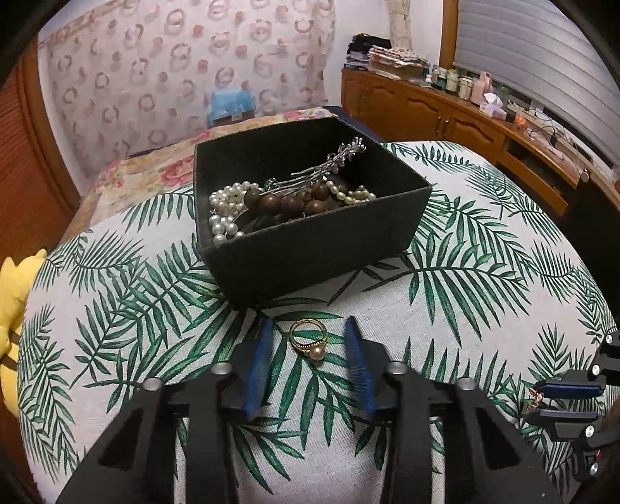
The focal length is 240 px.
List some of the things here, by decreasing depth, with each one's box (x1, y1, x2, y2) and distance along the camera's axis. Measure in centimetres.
wooden cabinet: [341, 72, 367, 118]; 158.4 cm
wooden cabinet: [358, 79, 398, 138]; 139.3 cm
wooden cabinet: [393, 89, 451, 141]; 116.2 cm
wooden cabinet: [443, 110, 506, 164]; 92.8 cm
white pearl necklace: [326, 180, 377, 205]; 17.5 cm
white pearl necklace: [208, 181, 263, 245]; 16.5 cm
gold pearl ring: [289, 318, 327, 361]; 11.9 cm
black box: [194, 117, 432, 307]; 11.1 cm

